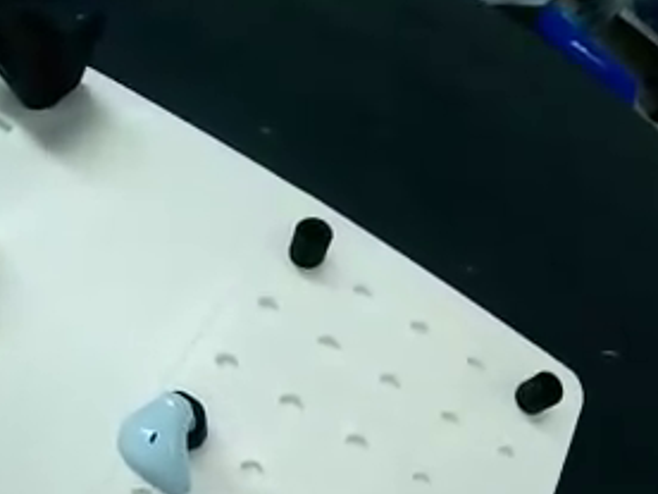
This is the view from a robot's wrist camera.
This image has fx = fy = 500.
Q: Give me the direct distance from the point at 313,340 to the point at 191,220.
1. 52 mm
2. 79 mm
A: 1.
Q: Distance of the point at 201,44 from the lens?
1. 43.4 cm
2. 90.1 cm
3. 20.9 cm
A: 3.
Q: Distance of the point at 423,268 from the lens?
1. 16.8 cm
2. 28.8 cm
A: 1.
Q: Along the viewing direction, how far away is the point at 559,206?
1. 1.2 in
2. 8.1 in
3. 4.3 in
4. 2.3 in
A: 2.
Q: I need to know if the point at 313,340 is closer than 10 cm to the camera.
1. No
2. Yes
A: 1.
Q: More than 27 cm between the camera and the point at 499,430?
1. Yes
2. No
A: 2.
